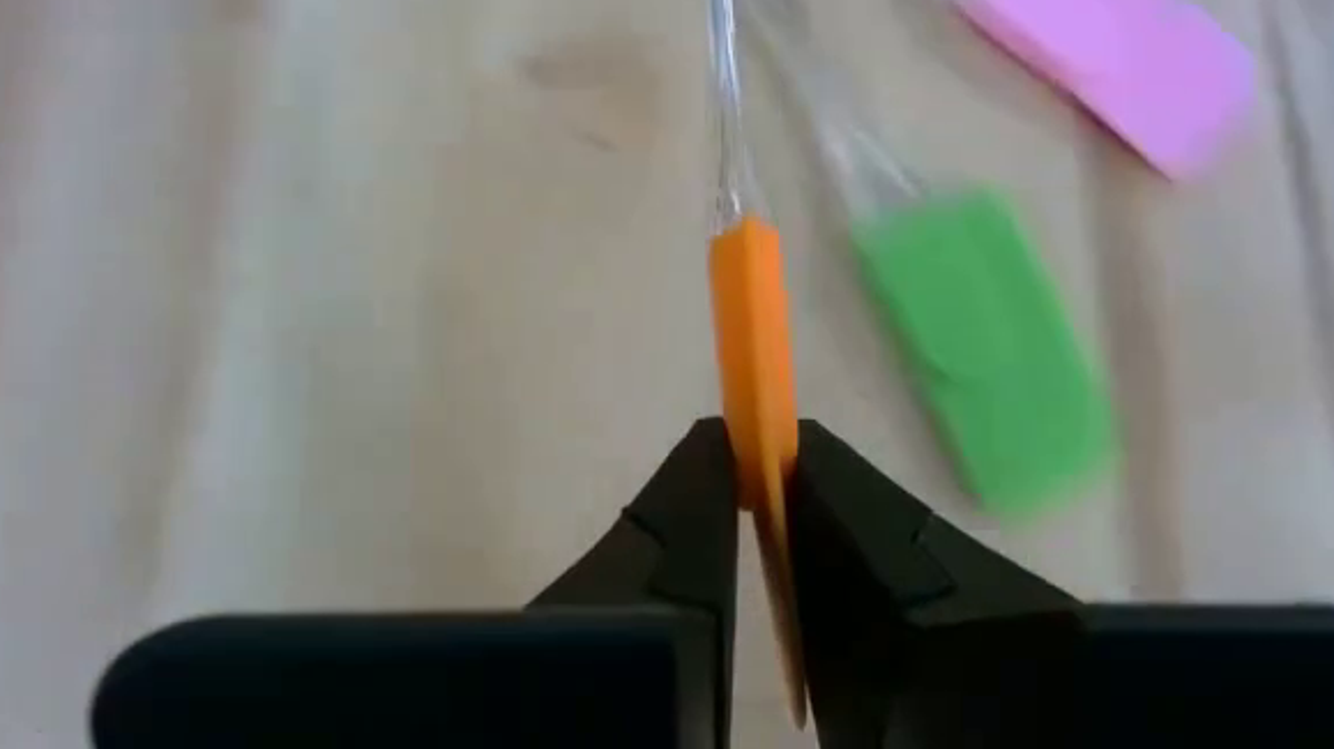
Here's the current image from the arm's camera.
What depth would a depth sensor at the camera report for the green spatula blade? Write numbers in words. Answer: Fourteen centimetres
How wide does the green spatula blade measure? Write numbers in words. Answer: Three centimetres
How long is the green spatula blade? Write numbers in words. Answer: Six centimetres
